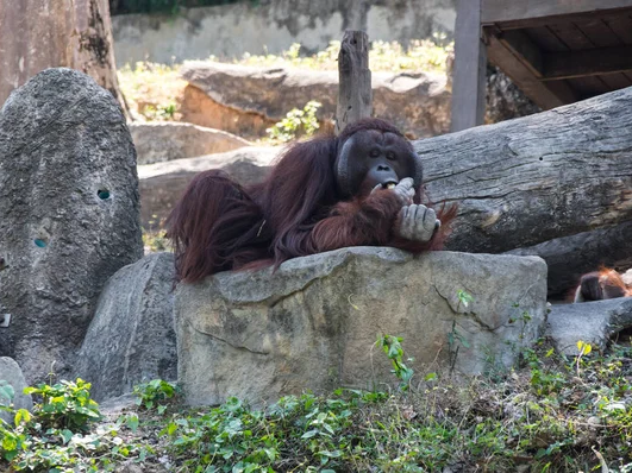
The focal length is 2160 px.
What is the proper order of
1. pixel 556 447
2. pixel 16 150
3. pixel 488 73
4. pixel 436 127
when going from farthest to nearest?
pixel 436 127
pixel 488 73
pixel 16 150
pixel 556 447

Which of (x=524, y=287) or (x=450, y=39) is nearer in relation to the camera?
(x=524, y=287)

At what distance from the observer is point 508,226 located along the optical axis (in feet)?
31.9

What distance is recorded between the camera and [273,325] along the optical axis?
7.81m

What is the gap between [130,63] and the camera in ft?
96.7

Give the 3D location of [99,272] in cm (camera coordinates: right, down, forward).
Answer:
(-103, 17, 1023)

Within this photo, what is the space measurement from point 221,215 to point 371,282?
4.07ft

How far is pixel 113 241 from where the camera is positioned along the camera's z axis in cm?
1040

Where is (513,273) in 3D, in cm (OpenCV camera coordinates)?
(73, 14, 799)

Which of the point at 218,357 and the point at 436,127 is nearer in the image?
the point at 218,357

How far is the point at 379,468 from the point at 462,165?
361cm

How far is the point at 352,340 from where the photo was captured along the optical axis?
7500mm

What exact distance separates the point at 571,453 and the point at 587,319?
2207 mm

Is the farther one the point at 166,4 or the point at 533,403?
the point at 166,4

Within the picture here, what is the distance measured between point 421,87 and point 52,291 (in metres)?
13.1

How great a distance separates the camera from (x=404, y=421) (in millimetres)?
6770

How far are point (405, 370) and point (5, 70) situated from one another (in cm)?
995

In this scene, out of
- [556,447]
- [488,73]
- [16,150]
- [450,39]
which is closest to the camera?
[556,447]

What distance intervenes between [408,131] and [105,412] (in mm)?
15013

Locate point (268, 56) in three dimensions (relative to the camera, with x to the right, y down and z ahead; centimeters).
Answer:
(-60, -229, 2733)

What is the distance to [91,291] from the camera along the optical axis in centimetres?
1015

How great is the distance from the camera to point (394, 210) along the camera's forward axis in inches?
305

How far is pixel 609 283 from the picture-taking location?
10618 millimetres
